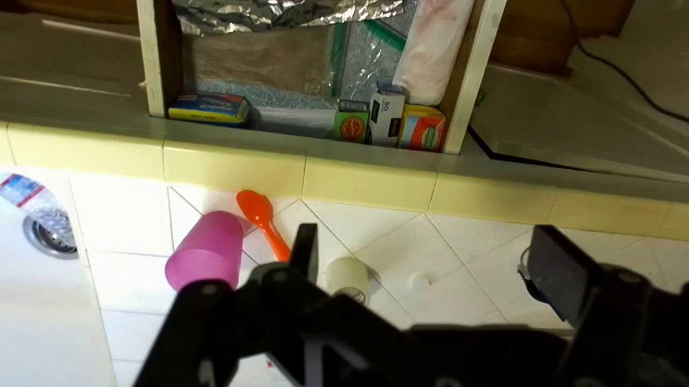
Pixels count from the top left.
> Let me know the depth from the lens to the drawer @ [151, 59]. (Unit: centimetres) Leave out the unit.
49.5
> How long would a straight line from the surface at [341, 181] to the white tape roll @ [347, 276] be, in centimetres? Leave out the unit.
12.1
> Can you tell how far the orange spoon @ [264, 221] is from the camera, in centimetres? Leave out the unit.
47.1
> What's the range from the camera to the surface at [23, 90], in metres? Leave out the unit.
0.523
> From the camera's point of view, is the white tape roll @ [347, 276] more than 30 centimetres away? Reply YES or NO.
YES
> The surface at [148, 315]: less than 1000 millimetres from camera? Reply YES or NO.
YES
